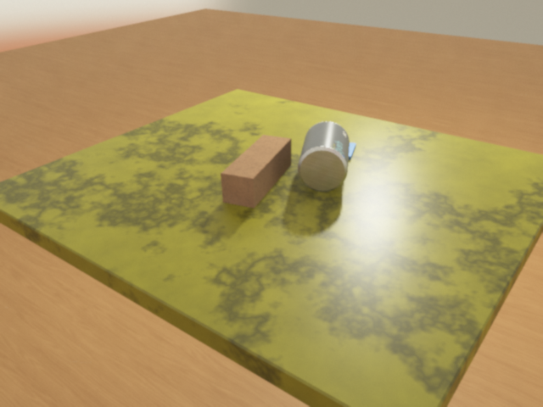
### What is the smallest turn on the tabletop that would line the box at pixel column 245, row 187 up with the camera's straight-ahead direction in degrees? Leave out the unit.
23

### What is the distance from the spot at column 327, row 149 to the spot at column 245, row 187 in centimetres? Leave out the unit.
13

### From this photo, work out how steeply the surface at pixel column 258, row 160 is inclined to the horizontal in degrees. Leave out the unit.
0

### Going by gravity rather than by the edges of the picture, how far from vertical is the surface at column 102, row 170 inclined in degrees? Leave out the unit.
90

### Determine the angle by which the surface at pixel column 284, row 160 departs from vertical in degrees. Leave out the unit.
0

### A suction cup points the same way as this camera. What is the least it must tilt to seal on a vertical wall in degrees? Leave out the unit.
30

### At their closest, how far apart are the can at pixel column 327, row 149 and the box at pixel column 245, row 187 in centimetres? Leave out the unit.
2

